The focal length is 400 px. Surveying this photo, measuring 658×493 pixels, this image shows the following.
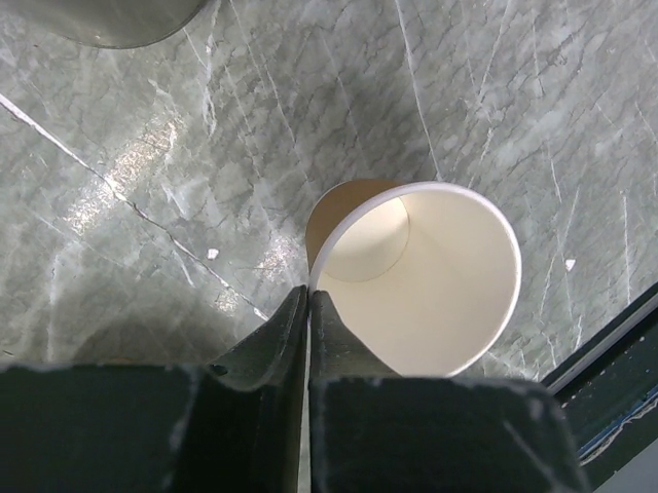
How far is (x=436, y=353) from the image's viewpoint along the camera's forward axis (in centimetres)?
17.5

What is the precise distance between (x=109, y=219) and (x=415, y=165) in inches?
6.75

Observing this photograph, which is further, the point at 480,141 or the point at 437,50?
the point at 480,141

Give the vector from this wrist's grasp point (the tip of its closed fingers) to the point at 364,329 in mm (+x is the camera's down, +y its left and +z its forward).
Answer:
(21, -24, 47)

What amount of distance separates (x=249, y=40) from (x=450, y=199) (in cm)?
12.5

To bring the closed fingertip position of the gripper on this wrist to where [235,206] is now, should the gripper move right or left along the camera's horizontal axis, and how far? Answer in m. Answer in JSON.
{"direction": "left", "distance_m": 0.045}

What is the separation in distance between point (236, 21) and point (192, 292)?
0.476 feet

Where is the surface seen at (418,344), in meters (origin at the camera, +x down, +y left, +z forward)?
(0.043, -0.041, 0.183)

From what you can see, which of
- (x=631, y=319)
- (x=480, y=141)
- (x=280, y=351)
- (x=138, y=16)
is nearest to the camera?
(x=280, y=351)

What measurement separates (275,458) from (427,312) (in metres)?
0.137

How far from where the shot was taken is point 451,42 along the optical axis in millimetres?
217

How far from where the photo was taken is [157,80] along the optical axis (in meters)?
0.194

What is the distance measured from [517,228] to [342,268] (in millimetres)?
126

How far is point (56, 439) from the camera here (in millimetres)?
31

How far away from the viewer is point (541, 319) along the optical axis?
0.974ft

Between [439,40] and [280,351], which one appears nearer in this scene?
[280,351]

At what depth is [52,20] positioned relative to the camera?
0.581 feet

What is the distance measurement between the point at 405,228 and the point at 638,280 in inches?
8.47

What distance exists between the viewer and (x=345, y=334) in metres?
0.098

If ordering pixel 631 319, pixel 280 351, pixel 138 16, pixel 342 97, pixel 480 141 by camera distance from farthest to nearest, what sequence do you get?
pixel 631 319, pixel 480 141, pixel 342 97, pixel 138 16, pixel 280 351

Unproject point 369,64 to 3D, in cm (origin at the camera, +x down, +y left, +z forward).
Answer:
(-9.8, -2.2, 21.2)

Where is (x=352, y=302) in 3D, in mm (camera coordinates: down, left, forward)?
(28, -13, 214)

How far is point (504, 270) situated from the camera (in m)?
0.164

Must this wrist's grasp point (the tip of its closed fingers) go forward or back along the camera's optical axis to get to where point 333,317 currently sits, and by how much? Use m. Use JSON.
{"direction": "back", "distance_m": 0.039}

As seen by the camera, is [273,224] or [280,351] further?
[273,224]

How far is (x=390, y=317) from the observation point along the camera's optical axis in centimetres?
20.2

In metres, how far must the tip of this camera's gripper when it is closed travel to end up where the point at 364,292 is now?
0.078
